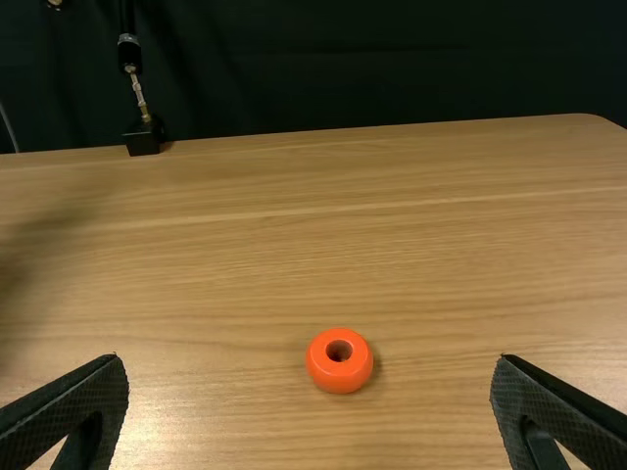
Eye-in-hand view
**Question:** Find out if pixel [303, 253] is farther than 49 centimetres from the camera
**Answer:** no

**Question:** Find out if pixel [397, 141] is farther than 30 centimetres from the camera
**Answer:** yes

**Question:** Find out if pixel [397, 384] is farther than 10 centimetres from the camera
**Answer:** yes

**Question:** Find out if pixel [422, 49] is farther than 91 centimetres from the camera
**Answer:** no

**Question:** Find out if pixel [263, 353] is farther than 60 centimetres from the camera
**Answer:** no

**Question:** Find out if pixel [250, 302] is farther than 41 centimetres from the camera
**Answer:** no

**Question:** Tell me how far it is between pixel [263, 353] and pixel [397, 141].
**Answer:** about 38.9 centimetres

**Question:** Given 15 centimetres, is pixel [183, 387] nearer the camera than that?
**Answer:** no

